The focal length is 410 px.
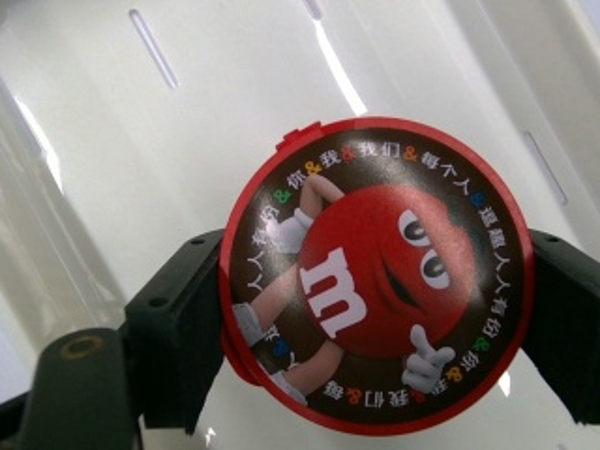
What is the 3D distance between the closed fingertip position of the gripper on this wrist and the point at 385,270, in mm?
31

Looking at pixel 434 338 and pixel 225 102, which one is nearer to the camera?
pixel 434 338

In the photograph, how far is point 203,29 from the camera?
16.3 cm

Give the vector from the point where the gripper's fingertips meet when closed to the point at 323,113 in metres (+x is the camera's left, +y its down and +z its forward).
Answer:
(0.008, -0.051, 0.052)

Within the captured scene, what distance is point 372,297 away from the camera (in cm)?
8.0

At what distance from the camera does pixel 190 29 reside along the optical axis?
0.16 meters

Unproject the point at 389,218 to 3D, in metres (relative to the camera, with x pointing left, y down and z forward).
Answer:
(-0.018, -0.001, 0.081)

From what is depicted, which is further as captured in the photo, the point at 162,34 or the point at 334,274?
the point at 162,34

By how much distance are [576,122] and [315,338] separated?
141 mm

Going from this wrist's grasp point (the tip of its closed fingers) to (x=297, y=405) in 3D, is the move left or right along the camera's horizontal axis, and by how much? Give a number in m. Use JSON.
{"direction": "left", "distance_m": 0.018}

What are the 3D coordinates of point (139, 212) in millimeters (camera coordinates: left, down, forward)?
(60, -5, 158)

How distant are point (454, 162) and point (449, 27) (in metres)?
0.12

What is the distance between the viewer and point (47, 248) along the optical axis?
15.0 centimetres

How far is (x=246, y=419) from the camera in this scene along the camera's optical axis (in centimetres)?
15.5

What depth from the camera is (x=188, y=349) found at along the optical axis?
0.07 meters

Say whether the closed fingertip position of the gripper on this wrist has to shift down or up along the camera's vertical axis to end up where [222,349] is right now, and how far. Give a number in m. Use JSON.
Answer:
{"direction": "down", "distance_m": 0.020}

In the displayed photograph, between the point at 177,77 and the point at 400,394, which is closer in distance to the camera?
the point at 400,394

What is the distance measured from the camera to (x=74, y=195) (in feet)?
0.52

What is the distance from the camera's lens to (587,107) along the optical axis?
14.3 centimetres

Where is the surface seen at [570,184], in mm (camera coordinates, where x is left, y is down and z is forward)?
(-115, -17, 164)

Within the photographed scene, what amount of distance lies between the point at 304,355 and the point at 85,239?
11.2cm

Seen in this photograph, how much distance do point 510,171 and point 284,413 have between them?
0.13 metres

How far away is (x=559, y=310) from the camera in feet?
0.24
